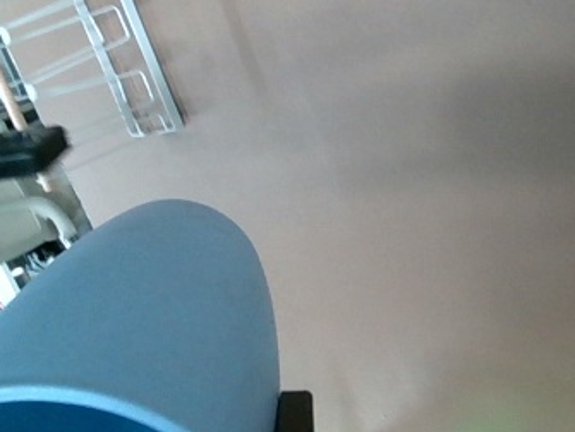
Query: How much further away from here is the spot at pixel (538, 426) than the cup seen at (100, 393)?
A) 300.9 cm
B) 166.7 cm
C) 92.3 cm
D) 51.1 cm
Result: D
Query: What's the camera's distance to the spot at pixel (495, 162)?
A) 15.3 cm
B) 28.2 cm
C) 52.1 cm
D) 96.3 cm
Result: C
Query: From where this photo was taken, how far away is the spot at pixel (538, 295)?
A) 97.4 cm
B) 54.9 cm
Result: B
